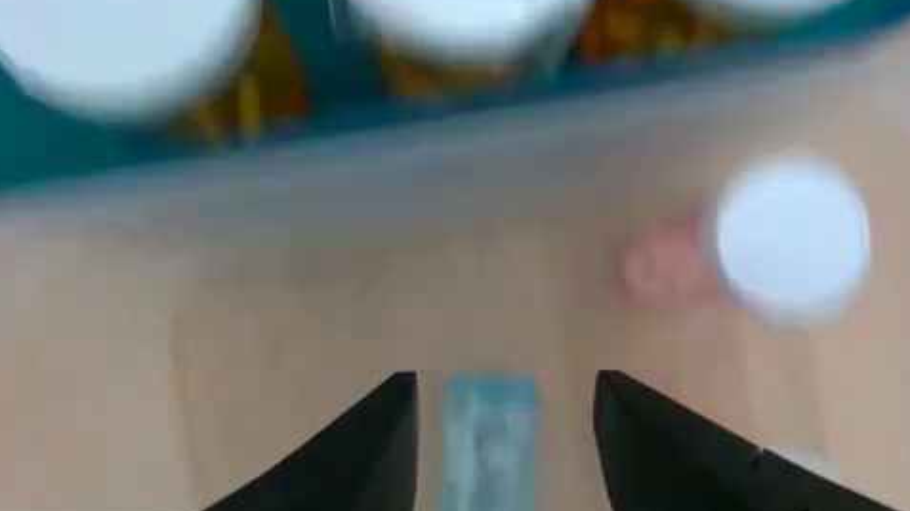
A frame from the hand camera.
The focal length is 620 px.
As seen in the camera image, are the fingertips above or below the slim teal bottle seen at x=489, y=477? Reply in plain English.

The fingertips appear above the slim teal bottle seen at x=489, y=477 in the camera image.

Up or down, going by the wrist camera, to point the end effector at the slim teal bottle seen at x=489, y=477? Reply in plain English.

Head down to aim at the slim teal bottle seen at x=489, y=477.

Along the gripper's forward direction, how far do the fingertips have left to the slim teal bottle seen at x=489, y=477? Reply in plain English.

Close to 4 cm.

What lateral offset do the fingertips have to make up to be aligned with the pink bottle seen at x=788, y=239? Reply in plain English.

5 cm right.

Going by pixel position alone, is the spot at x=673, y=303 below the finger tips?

No.

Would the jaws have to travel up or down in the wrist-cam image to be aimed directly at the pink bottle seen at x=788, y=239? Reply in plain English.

Go up.

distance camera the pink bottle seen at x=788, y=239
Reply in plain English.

The depth is 10 cm.

